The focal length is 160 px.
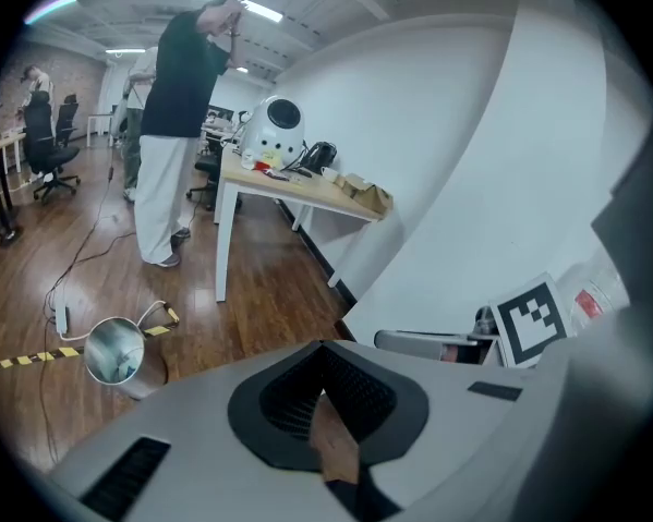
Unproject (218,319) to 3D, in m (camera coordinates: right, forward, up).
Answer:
(-0.592, 0.784, -0.331)

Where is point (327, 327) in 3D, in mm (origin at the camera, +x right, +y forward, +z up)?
(8, 1092, -460)

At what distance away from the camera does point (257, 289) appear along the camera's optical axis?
3.517 ft

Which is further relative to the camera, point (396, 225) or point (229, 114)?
point (229, 114)

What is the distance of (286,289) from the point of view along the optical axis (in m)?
1.194

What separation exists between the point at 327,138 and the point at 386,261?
57.10 inches

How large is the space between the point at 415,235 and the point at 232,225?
1.587m

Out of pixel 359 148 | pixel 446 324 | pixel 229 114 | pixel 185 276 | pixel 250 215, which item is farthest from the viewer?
pixel 229 114

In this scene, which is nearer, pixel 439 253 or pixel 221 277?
pixel 439 253

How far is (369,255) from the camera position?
1.206 m

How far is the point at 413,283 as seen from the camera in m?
0.730

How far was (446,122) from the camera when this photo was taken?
26.65 inches

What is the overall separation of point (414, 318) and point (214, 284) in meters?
1.169

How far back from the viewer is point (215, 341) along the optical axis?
69.0 cm

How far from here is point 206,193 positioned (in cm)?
171.4

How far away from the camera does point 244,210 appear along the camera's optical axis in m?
1.799

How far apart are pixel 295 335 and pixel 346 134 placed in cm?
174.3

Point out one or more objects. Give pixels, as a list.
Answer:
- trash can (116, 352)
